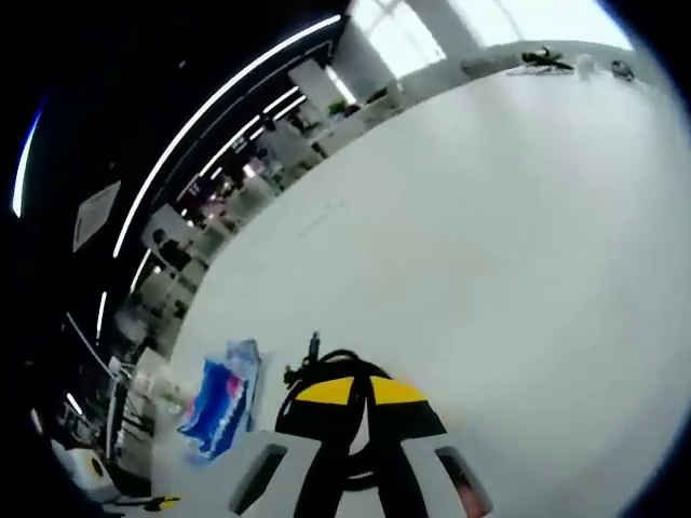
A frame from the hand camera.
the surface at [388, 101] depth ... 256.5 cm
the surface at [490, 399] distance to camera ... 10.2 cm
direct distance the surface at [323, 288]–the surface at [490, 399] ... 21.7 cm
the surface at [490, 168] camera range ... 23.6 cm
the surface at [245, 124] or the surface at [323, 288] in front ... the surface at [323, 288]
